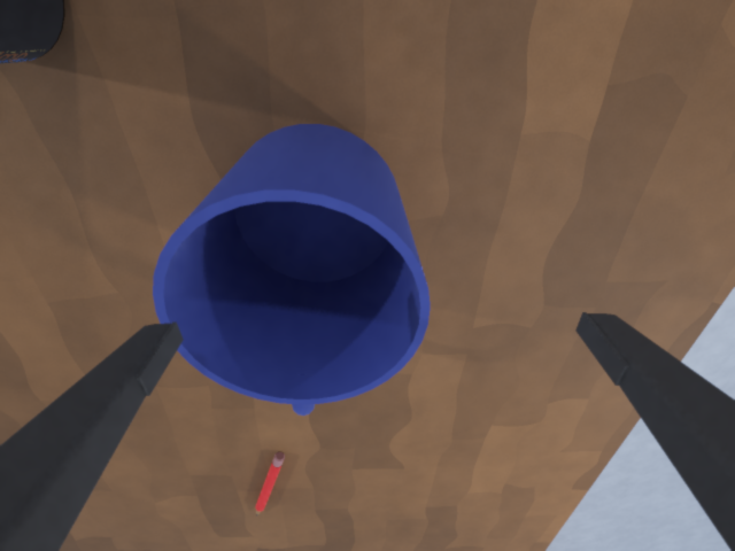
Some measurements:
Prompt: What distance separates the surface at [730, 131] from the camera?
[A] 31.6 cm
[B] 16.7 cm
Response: B

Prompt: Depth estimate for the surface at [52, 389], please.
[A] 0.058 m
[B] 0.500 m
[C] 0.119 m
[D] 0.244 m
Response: D

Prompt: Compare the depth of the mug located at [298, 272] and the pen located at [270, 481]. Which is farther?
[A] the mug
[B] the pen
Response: B

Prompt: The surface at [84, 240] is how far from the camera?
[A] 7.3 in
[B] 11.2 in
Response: A

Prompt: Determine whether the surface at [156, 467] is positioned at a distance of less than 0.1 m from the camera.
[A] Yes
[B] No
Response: B

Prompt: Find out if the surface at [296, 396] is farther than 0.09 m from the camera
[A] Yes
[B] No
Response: A

